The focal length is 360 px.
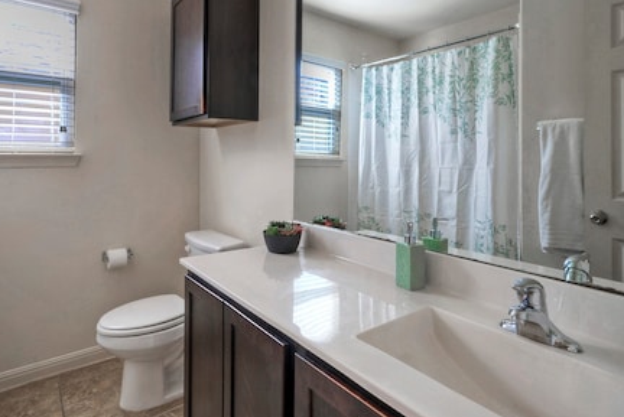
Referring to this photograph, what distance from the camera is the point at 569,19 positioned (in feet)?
2.99

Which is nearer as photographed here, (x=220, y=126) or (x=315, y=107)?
(x=315, y=107)

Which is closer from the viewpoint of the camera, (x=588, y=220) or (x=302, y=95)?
(x=588, y=220)

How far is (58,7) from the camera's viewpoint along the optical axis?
1.86 m

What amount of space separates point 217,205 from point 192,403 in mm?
1245

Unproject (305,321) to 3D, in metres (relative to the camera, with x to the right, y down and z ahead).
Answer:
(-0.02, 0.28, 0.93)

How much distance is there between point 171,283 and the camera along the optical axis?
248 centimetres

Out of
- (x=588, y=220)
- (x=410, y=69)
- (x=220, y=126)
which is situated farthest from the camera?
(x=220, y=126)

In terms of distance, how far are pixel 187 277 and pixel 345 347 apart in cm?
82

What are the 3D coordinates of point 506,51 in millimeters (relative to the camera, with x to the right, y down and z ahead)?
(535, -446, 1047)

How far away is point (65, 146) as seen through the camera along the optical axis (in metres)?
1.99

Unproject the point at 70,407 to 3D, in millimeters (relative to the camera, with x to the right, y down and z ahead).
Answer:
(-1250, 1013, 1825)

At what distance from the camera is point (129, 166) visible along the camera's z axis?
2.23 m

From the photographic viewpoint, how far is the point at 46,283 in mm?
2004

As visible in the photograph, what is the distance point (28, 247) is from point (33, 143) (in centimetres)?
59

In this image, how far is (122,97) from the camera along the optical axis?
215 centimetres

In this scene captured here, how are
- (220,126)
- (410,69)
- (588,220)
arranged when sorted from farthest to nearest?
(220,126) > (410,69) > (588,220)

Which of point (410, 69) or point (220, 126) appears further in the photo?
point (220, 126)

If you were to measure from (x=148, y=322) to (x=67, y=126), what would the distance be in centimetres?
124

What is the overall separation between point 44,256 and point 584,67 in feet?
8.24

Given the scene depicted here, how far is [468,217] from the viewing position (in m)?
1.18

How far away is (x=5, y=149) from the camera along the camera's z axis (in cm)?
178

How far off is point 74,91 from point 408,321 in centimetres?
215
